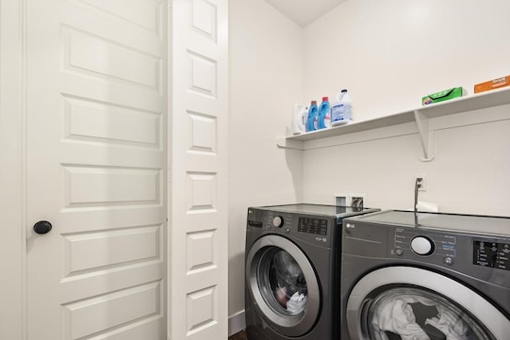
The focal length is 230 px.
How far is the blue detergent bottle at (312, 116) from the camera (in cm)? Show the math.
Opposite edges: (312, 100), (310, 131)
True size ≈ 24.9 cm
Size in the image = √((312 - 310)² + (131 - 100)²) = 31 px
Distance from the camera = focal length × true size / size in the image = 230 × 24.9 / 31 = 184.7 cm
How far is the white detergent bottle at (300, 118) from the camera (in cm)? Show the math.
Opposite edges: (300, 105), (297, 134)
True size ≈ 24.8 cm
Size in the image = √((300 - 297)² + (134 - 105)²) = 29 px
Distance from the camera = focal length × true size / size in the image = 230 × 24.8 / 29 = 196.7 cm
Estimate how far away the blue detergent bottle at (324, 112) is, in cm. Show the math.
Opposite edges: (324, 96), (323, 129)
True size ≈ 24.8 cm
Size in the image = √((324 - 323)² + (129 - 96)²) = 33 px
Distance from the camera = focal length × true size / size in the image = 230 × 24.8 / 33 = 172.8 cm
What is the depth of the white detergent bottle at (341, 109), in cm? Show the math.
Opposite edges: (342, 89), (343, 124)
True size ≈ 24.6 cm
Size in the image = √((343 - 342)² + (124 - 89)²) = 35 px
Distance from the camera = focal length × true size / size in the image = 230 × 24.6 / 35 = 161.7 cm
